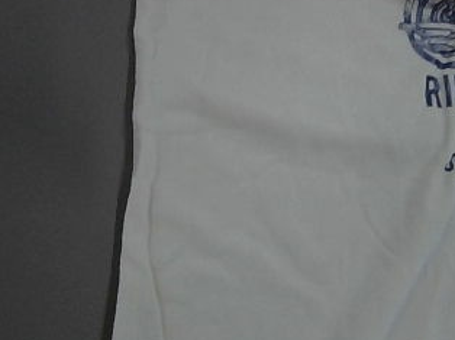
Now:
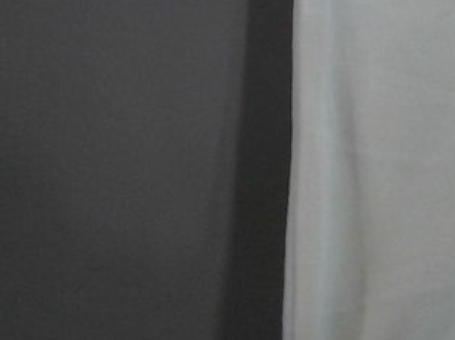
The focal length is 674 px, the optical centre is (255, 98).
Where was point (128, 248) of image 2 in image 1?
out of view
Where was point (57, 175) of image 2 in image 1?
out of view
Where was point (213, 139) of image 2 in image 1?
out of view
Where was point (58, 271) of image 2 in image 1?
out of view
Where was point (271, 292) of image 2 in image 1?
out of view
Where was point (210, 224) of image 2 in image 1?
out of view
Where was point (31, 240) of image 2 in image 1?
out of view
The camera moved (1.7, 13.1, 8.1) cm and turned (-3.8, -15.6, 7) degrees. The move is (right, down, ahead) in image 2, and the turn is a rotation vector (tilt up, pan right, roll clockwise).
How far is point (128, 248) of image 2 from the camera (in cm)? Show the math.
Same point in image 1: out of view, so can't triangulate
Estimated depth ≈ 18.6 cm
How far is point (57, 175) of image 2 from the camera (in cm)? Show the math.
Same point in image 1: out of view, so can't triangulate
Estimated depth ≈ 18.8 cm
